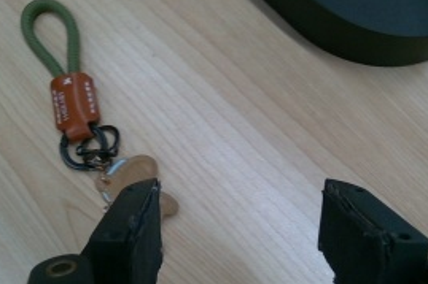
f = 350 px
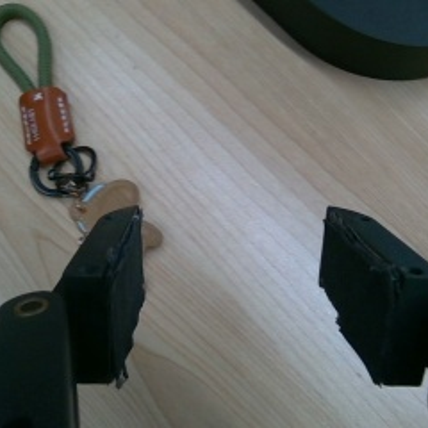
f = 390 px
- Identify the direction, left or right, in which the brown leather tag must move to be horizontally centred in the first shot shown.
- Right
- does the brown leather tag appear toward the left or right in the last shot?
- Left
